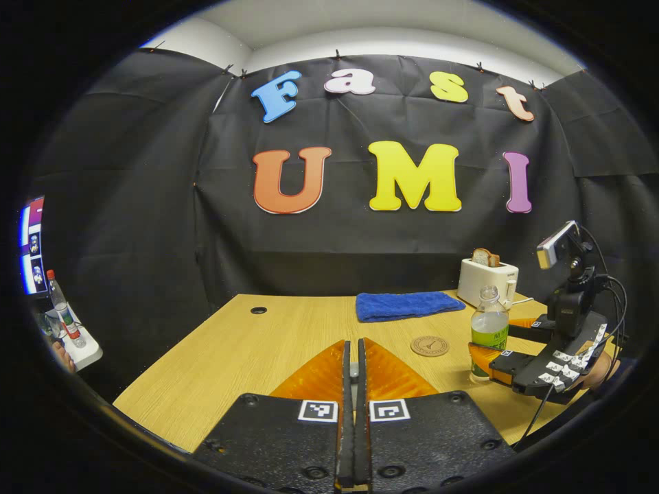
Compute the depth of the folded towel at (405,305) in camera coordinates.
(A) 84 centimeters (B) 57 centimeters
(B)
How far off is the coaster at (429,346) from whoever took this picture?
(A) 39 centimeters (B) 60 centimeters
(A)
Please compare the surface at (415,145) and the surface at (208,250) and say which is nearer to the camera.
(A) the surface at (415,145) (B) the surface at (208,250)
(A)
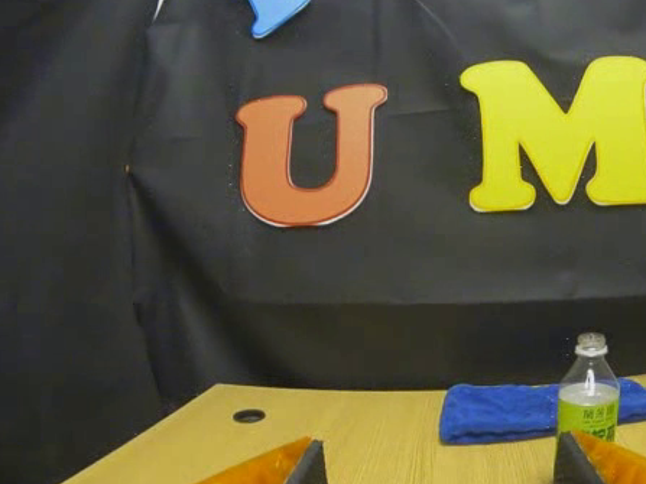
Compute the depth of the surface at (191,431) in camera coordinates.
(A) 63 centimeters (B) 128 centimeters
(A)
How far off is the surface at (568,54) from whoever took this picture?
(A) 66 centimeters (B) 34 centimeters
(A)
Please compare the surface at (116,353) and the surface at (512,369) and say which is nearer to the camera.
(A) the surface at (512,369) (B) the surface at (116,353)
(A)
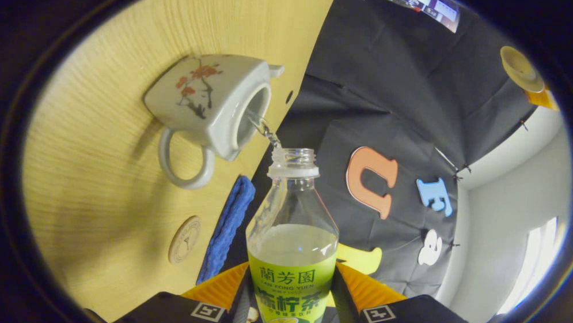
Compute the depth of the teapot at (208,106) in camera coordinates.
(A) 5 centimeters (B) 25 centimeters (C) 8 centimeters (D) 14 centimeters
(C)
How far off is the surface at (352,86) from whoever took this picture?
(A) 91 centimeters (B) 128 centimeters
(A)
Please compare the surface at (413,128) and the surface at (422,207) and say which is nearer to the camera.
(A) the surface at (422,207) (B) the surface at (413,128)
(A)
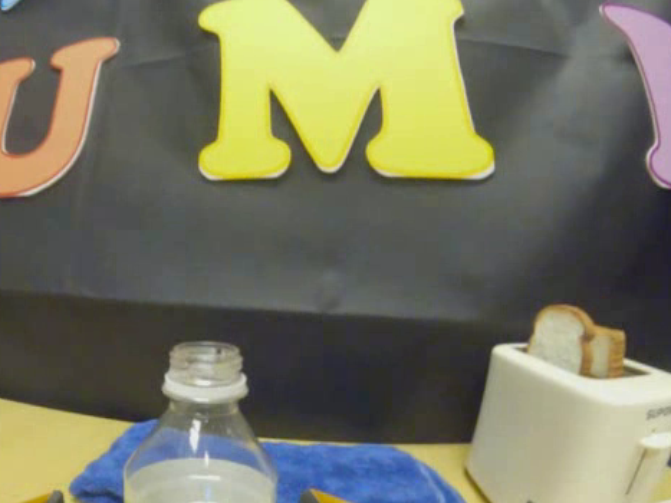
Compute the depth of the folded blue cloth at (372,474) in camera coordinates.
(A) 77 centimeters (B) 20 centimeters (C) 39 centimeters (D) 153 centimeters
(C)
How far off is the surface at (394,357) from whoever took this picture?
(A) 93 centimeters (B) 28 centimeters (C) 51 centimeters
(C)
